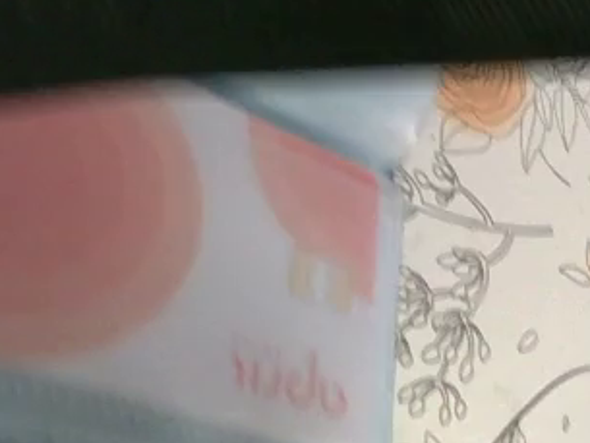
How far is point (x=525, y=149) from me, looking through this camera? Tell me briefly.
=> Maybe 193 mm.
i need the depth for point (x=383, y=47)
Tell me briefly.
=> About 56 mm from the camera.
Please tell me the depth of point (x=287, y=407) as seen from the camera. Tell me briefly.
=> About 138 mm from the camera.
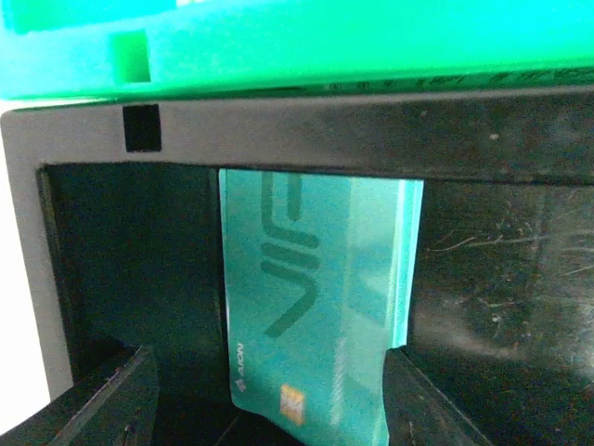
How far is point (x=337, y=192) from me, looking through this camera? Tell me briefly.
=> Maybe 109 mm.
i need the depth for point (x=329, y=419)
Tell me briefly.
=> About 127 mm from the camera.
Please tell me the depth of point (x=206, y=397) as seen from the camera. Tell me briefly.
=> About 125 mm from the camera.
